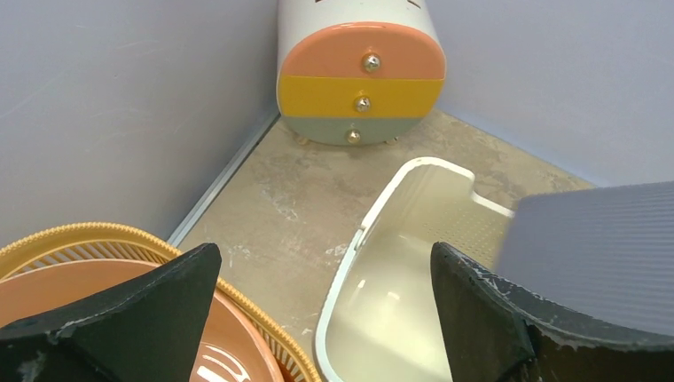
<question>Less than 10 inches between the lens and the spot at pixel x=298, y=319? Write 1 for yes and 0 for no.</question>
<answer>0</answer>
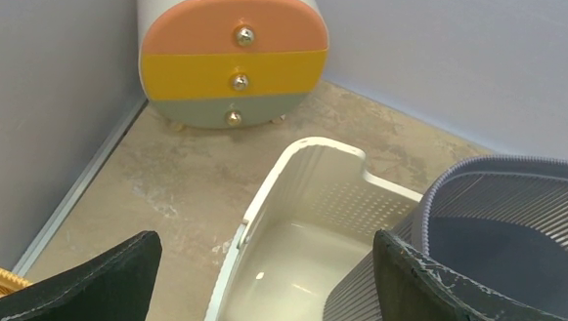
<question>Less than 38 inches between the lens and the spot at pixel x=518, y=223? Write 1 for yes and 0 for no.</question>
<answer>1</answer>
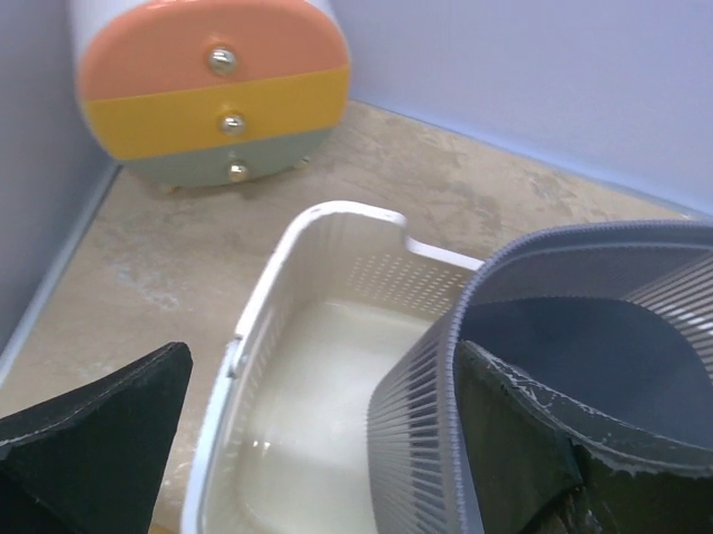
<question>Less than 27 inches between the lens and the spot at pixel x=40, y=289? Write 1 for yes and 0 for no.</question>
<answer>1</answer>
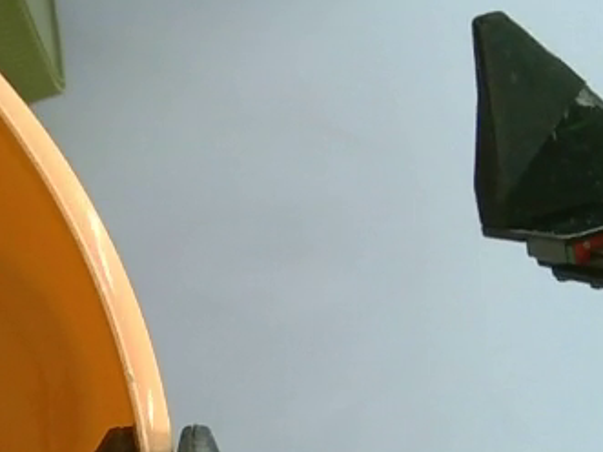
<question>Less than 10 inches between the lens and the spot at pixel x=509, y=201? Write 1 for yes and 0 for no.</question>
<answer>0</answer>
